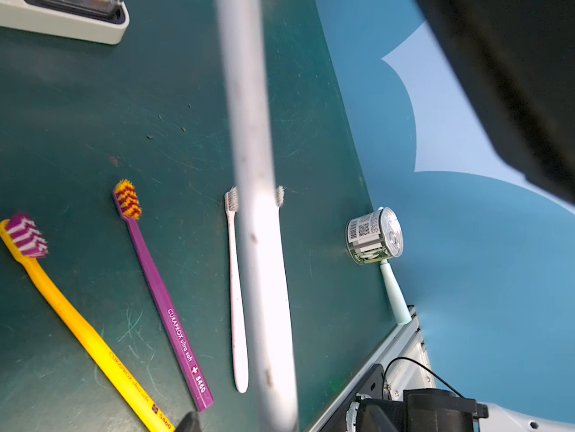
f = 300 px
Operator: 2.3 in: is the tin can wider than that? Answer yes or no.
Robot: yes
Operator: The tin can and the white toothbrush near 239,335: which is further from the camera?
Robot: the tin can
